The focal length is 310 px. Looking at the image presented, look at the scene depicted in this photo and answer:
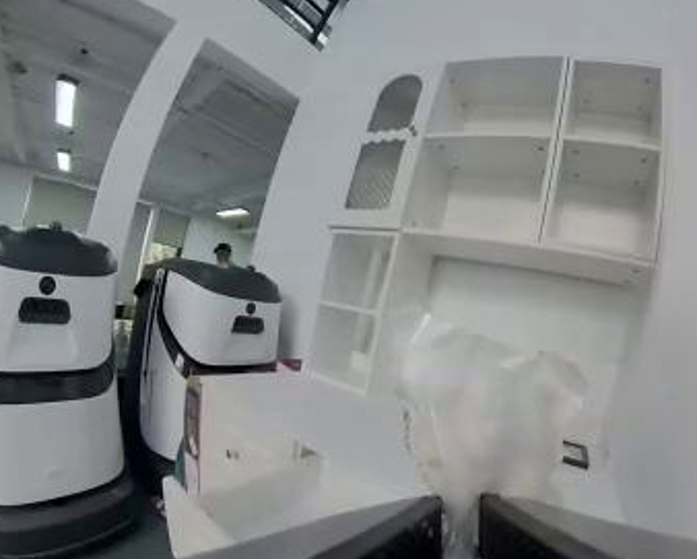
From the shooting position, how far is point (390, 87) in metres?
1.09

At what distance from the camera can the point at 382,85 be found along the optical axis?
3.671ft

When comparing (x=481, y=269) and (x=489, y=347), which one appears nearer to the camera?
(x=489, y=347)

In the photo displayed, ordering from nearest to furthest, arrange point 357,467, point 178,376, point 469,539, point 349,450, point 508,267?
point 469,539 < point 357,467 < point 349,450 < point 508,267 < point 178,376

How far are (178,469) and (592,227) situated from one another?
171.2cm

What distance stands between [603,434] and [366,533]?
3.069 feet

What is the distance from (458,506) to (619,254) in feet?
2.44

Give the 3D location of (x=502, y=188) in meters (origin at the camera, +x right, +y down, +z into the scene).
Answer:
(0.507, -0.336, 0.994)

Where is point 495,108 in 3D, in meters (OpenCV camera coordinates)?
(0.512, -0.686, 1.072)

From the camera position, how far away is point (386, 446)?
559mm

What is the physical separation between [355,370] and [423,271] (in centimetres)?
45.2

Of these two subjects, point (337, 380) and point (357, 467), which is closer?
point (357, 467)

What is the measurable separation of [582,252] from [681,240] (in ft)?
1.17

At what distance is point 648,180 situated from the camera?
2.030ft

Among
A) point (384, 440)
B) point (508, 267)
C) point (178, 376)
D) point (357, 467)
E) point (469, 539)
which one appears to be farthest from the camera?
point (178, 376)

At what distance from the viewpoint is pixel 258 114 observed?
283.4 centimetres

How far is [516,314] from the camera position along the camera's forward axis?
904mm

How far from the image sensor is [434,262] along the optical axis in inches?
45.53

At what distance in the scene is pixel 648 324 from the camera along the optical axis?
0.53 metres

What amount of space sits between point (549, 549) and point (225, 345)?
1.41 m

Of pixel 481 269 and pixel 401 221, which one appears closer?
pixel 401 221

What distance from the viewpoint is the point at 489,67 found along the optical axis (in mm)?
901

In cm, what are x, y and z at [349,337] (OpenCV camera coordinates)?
(-0.1, 21.8, 120.2)
